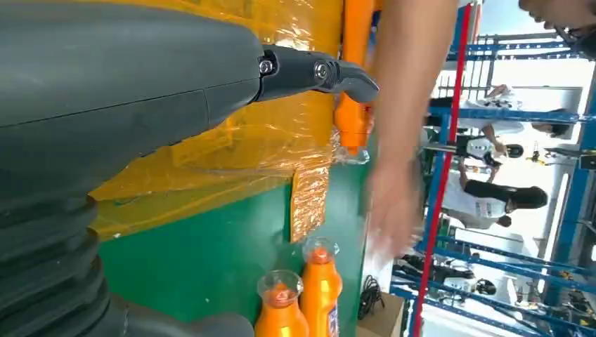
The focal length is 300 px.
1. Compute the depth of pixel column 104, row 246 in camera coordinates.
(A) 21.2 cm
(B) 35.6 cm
A
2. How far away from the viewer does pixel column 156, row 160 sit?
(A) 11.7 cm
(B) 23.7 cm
B
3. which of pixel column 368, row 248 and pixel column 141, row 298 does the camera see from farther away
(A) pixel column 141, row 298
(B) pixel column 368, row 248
B
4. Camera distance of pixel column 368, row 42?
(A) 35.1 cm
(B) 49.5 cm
B
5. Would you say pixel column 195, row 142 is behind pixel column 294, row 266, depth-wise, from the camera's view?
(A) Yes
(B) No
B
